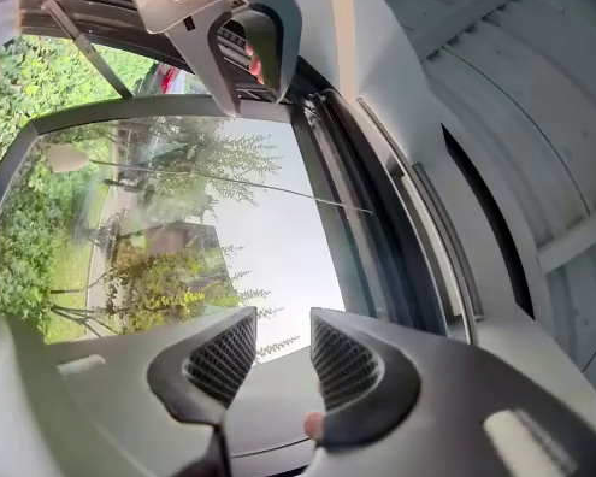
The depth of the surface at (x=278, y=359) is 226 millimetres.
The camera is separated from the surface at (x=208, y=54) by 86 millimetres.
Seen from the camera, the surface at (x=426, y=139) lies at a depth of 634 millimetres.
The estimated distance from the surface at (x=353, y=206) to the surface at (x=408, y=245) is 104 millimetres.
